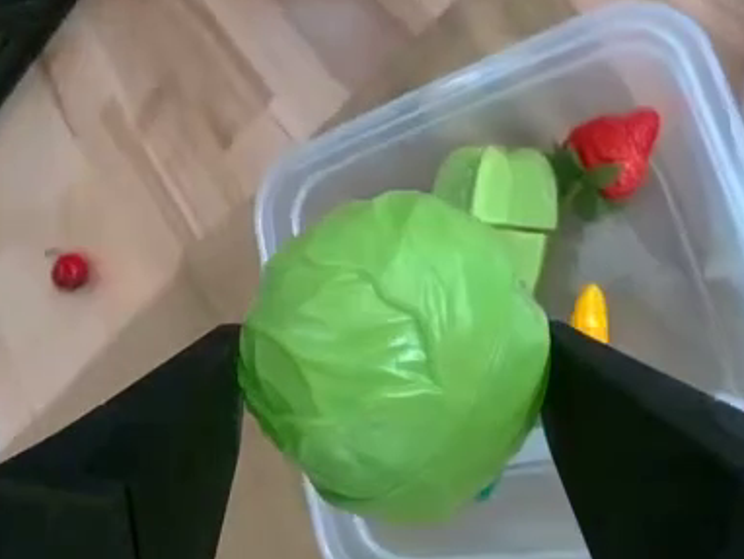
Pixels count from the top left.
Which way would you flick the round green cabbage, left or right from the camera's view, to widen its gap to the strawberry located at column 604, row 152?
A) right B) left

B

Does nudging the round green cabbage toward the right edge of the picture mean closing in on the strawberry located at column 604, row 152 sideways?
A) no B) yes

B

